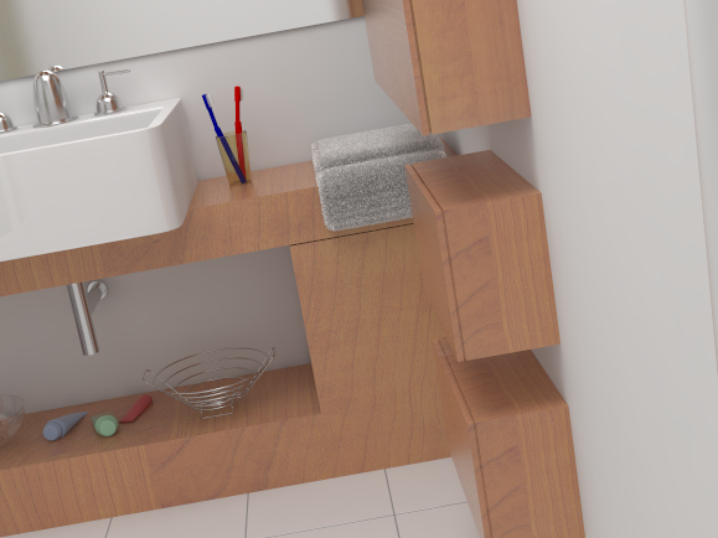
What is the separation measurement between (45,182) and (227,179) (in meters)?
0.53

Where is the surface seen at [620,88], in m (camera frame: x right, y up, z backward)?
(0.27, 0.19, -1.16)

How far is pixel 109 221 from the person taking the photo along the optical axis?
2.26m

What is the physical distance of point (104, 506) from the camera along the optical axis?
104 inches

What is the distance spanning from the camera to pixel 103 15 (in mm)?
2669

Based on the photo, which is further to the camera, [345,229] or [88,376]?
[88,376]

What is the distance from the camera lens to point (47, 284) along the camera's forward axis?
8.12 ft

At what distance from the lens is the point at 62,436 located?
273cm

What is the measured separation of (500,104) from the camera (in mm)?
1627

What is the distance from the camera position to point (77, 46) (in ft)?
8.80

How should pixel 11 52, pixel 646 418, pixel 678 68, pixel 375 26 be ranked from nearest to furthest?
pixel 678 68, pixel 646 418, pixel 375 26, pixel 11 52

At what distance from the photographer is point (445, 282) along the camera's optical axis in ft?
5.55

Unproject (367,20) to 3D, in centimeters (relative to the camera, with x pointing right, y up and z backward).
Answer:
(2, 53, -234)

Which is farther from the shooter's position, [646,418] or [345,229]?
[345,229]

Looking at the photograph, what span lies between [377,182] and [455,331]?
30.8 inches

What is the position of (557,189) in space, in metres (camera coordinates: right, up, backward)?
(0.28, 0.11, -1.55)

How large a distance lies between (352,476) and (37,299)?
95cm

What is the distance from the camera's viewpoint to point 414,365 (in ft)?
8.49

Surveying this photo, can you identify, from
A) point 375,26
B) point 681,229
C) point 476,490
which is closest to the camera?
point 681,229

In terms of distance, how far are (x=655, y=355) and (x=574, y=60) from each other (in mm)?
367

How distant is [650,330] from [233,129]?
5.69 ft

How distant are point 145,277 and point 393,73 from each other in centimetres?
116
